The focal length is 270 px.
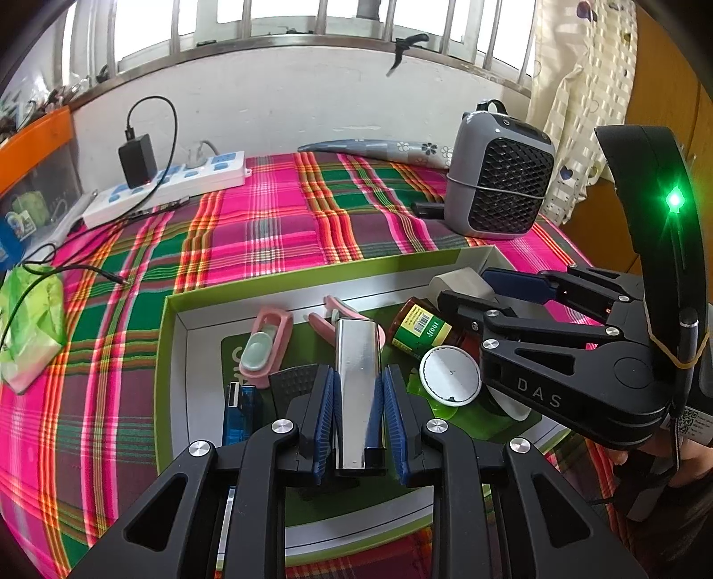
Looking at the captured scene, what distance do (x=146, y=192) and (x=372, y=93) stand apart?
452mm

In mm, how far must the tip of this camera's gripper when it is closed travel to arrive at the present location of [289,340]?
54

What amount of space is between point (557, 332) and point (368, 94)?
55.7 cm

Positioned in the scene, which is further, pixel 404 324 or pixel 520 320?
pixel 404 324

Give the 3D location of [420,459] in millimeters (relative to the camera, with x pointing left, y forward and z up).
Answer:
(-19, 68, -44)

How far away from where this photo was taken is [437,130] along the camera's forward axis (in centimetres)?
53.4

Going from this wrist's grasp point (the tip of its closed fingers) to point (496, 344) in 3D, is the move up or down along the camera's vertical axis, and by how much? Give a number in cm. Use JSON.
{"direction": "up", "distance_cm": 1.8}

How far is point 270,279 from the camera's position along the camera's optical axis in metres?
0.15

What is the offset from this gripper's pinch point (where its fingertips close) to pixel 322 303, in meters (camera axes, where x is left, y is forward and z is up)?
(0.021, 0.051, 0.034)

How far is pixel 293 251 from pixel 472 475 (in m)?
0.20

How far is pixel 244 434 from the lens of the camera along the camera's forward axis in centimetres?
10.5

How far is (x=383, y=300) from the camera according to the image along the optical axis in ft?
0.63

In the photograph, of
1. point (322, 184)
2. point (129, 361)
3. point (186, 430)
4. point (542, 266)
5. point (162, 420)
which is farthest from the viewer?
point (322, 184)

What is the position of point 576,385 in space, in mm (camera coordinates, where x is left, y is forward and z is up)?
(-71, 64, -27)

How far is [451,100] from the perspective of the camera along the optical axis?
48.1 cm

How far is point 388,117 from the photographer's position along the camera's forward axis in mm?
487

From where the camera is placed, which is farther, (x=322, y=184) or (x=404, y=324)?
(x=322, y=184)

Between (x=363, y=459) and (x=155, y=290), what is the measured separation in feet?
0.65

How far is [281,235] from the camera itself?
0.755ft

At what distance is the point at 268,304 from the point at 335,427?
9.3 centimetres

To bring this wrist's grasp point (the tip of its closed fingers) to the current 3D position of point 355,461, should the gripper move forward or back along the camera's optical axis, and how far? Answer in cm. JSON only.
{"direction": "back", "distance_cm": 3.6}

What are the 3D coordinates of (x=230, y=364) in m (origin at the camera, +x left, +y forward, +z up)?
(0.074, 0.149, -0.037)

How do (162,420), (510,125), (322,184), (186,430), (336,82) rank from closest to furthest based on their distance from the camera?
1. (162,420)
2. (186,430)
3. (510,125)
4. (322,184)
5. (336,82)

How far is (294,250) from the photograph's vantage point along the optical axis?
0.22m

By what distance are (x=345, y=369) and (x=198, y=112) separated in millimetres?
533

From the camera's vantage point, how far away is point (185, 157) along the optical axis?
0.41 m

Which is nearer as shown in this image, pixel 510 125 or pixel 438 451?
pixel 438 451
